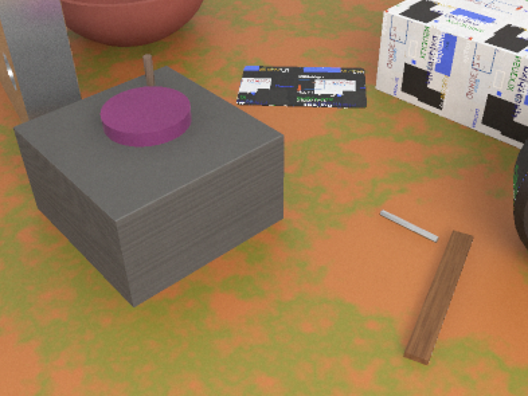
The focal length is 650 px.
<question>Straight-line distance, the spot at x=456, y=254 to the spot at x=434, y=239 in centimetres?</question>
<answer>1.4 centimeters.</answer>
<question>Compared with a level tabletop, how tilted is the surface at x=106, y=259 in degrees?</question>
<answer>90°.</answer>
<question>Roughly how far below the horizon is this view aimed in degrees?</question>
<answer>39°.</answer>
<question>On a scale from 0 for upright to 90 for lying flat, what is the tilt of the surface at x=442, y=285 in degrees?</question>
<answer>90°.</answer>
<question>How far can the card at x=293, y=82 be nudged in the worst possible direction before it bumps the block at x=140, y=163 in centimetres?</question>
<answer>5.8 centimeters.</answer>
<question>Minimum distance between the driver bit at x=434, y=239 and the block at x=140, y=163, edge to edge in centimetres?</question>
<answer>5.0 centimeters.</answer>
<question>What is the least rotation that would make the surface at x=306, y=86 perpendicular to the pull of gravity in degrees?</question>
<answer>0°.</answer>
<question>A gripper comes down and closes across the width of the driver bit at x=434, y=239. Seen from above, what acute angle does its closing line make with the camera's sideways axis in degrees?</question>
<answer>48°.</answer>
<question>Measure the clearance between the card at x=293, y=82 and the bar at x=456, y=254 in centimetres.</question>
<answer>12.7 centimeters.</answer>
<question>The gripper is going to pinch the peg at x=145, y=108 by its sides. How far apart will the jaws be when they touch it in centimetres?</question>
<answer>4.4 centimeters.</answer>
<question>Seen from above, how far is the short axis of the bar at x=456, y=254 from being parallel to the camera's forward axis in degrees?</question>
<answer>64°.</answer>
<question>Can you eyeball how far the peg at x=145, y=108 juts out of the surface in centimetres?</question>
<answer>0.8 centimeters.</answer>
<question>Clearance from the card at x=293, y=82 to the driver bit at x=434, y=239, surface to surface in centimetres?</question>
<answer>10.6 centimeters.</answer>
